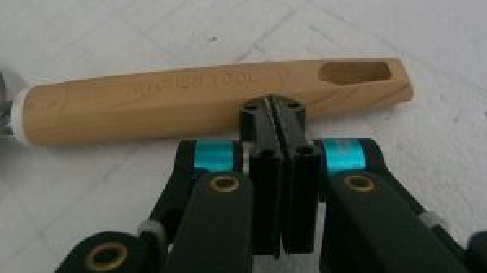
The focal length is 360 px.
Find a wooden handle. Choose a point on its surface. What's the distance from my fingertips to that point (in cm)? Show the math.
Where the fingertips would meet: at (260, 133), depth ~ 11.2 cm
Wooden handle: at (181, 101), depth ~ 10.6 cm
Ahead = object depth - fingertip depth = 10.6 - 11.2 = -0.6 cm
Right of the fingertips ~ -2.4 cm
Down from the fingertips ~ -1.0 cm
Distance = sqrt(ahead**2 + right**2 + down**2) = sqrt((-0.6)**2 + (-2.4)**2 + (-1.0)**2) = 2.7 cm
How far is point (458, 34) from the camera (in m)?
0.127
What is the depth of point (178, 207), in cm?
7.0
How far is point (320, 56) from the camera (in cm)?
12.8
